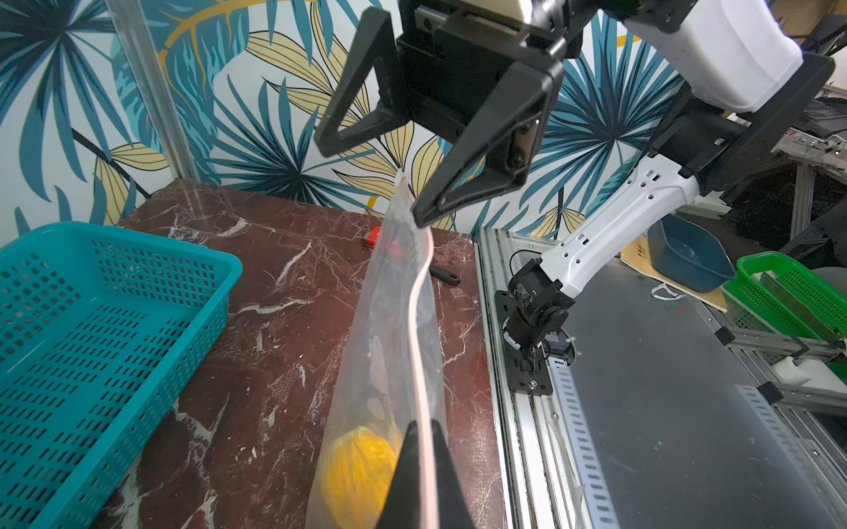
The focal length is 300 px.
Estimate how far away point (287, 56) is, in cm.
56.0
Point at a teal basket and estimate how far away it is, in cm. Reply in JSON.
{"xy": [116, 300], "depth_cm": 44.5}
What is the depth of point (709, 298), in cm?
73.4
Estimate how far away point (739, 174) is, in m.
0.348
